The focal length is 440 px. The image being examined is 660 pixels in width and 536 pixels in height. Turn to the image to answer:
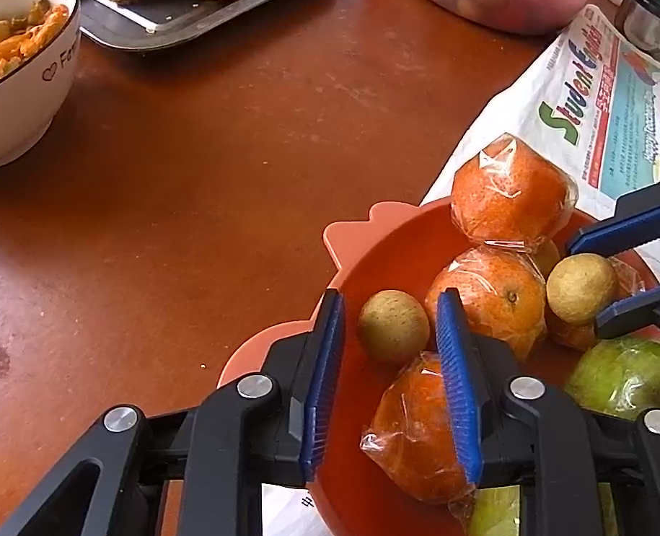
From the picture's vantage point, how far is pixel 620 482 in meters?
0.06

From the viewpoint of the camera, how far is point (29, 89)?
0.456 ft

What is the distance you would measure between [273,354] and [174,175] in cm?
11.6

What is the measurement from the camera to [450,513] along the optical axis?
12.0cm

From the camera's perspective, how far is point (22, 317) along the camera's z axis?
142mm

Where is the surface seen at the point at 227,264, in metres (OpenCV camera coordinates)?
(-0.039, -0.001, 0.166)

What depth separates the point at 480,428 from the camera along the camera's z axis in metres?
0.07

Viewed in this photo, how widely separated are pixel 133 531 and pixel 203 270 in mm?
114

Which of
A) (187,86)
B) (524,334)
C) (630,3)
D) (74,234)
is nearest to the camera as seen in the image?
(524,334)

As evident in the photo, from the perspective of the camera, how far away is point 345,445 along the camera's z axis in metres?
0.12

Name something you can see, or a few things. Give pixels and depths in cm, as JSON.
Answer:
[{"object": "brown round table", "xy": [187, 185], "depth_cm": 18.2}, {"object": "orange plate", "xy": [382, 257], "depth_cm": 14.7}]

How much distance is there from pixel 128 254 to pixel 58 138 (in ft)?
0.27

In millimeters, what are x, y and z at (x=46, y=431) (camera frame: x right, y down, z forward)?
(-99, 60, 124)

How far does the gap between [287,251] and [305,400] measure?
9.6 cm

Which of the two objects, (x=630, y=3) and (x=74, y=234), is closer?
(x=74, y=234)

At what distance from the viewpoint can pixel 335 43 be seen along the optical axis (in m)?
0.25

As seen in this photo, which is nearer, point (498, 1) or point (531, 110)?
point (531, 110)

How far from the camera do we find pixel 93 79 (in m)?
0.21
